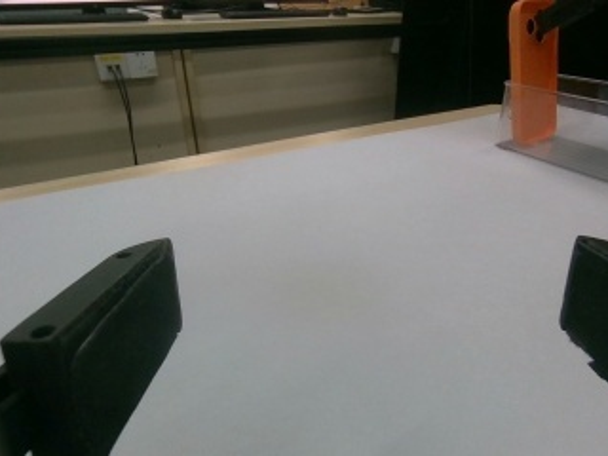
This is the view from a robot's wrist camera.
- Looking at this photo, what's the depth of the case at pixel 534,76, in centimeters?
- That's 44.9 centimeters.
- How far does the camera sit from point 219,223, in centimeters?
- That's 33.0 centimeters.
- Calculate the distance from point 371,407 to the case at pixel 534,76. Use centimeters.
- Roughly 43.4 centimeters.
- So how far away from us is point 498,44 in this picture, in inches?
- About 53.5 inches.
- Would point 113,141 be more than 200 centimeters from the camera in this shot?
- No
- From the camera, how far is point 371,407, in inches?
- Its depth is about 7.1 inches.
